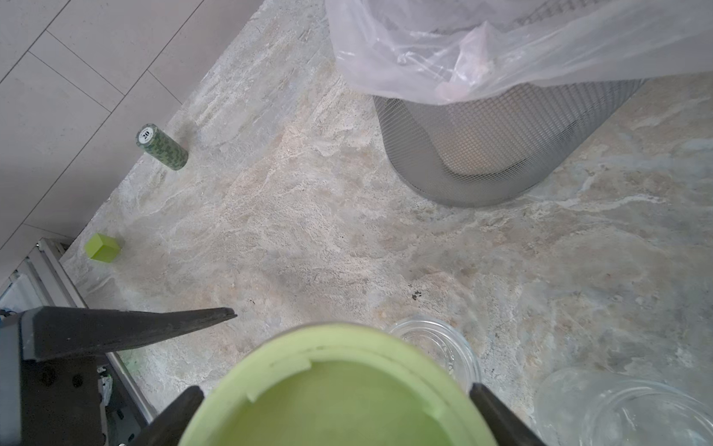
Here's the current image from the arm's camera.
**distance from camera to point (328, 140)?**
0.433 m

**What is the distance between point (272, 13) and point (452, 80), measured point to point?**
0.544 m

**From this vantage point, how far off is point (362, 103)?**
0.441 m

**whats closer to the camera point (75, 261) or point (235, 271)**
Point (235, 271)

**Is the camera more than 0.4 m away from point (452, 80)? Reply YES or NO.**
NO

